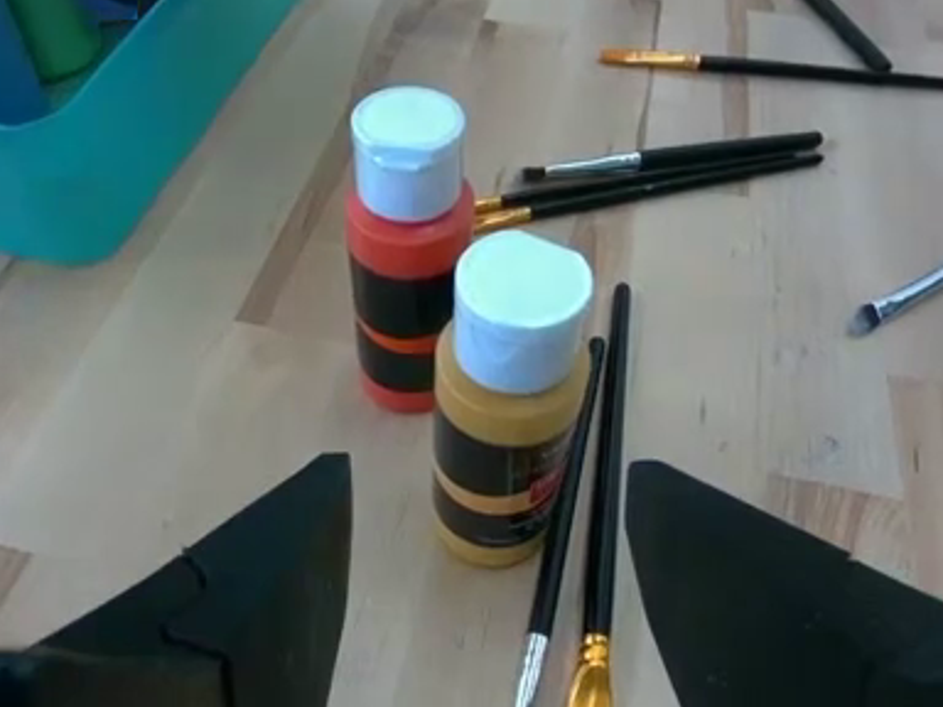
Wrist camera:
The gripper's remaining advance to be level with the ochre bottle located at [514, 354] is 5 centimeters.
